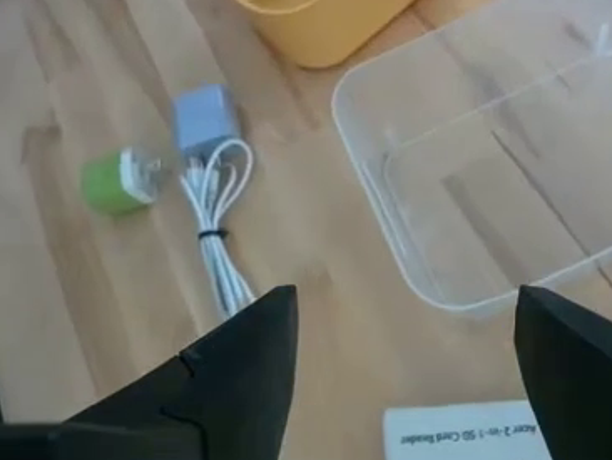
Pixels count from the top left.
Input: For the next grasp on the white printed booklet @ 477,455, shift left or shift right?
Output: right
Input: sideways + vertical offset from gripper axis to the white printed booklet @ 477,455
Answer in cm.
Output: right 4.5 cm; down 14.5 cm
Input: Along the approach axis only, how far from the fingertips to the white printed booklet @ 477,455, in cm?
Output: 11.5 cm
